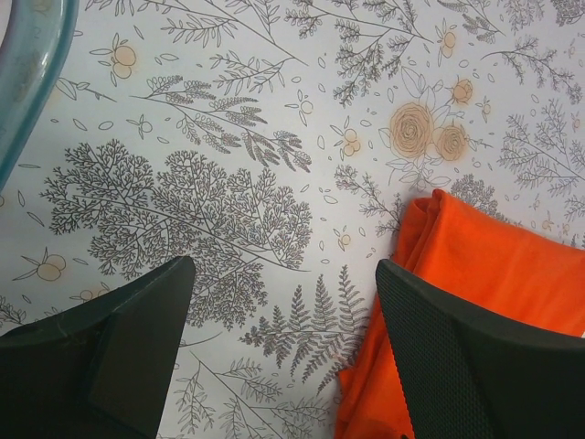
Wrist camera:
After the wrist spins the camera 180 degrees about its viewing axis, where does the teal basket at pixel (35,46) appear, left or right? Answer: Right
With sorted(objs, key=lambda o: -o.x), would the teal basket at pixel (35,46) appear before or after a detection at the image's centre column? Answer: After
